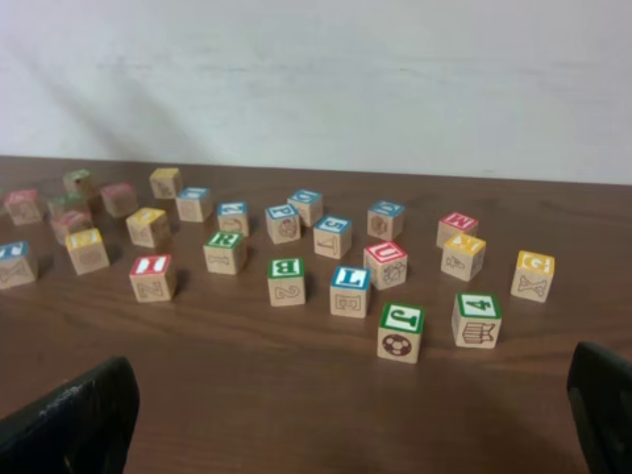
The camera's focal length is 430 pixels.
Operator: What side-to-side motion aligns the claw with the cube at (x=403, y=316) in cm? Roughly is fine.
Robot: Close to 4cm right.
Operator: How much distance separates the camera from the cube at (x=403, y=316) in cm? Roughly is fine.
Robot: The camera is 32cm from the cube at (x=403, y=316).
